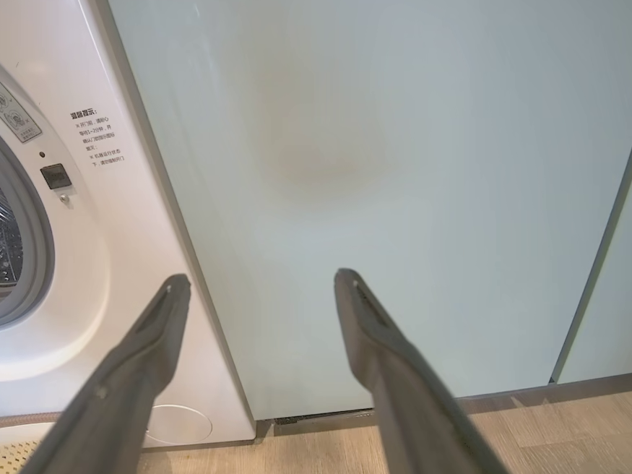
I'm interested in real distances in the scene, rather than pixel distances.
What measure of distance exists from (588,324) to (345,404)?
1.037ft

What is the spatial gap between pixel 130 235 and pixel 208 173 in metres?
0.101

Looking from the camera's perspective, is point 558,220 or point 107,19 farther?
point 558,220

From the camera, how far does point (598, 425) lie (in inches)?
21.73

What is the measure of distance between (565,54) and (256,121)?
0.244 m

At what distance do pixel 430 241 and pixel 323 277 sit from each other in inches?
4.36

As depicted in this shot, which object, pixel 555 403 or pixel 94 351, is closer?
pixel 94 351

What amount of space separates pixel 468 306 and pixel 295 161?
0.263 m

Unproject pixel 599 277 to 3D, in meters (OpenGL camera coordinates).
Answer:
(0.310, -0.045, -0.428)

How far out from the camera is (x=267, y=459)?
0.528 meters

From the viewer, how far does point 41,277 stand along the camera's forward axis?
1.137 feet

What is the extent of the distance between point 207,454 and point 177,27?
58.1cm

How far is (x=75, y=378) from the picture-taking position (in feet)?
1.355

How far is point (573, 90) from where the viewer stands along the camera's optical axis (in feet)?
1.019

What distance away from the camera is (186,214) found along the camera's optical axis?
31.2 cm

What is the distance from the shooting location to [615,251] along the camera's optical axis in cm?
41.1

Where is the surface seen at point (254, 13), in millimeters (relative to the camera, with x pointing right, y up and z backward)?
(-43, 155, -241)

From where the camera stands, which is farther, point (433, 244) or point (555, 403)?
point (555, 403)

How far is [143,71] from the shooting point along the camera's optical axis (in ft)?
0.808

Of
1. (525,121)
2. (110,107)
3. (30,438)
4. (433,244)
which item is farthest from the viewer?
(30,438)

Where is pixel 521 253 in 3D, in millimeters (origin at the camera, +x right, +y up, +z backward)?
(208, -18, -393)

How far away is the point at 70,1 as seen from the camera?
216mm

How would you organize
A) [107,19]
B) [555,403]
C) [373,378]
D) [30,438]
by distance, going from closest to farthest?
1. [373,378]
2. [107,19]
3. [30,438]
4. [555,403]
